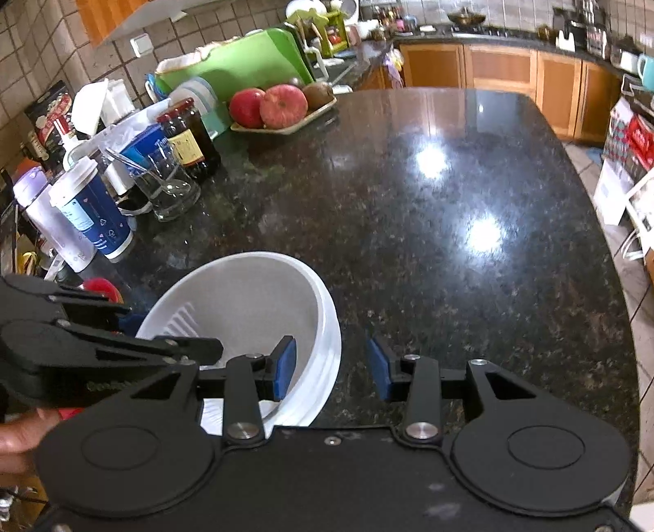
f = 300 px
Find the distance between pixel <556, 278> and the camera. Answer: Around 207 millimetres
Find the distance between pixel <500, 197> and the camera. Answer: Around 282 millimetres
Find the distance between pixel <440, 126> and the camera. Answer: Around 405 millimetres
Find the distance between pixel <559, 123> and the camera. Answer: Around 1892 millimetres
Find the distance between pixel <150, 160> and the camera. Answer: Around 389 millimetres
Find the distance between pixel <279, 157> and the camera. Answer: Around 443 millimetres
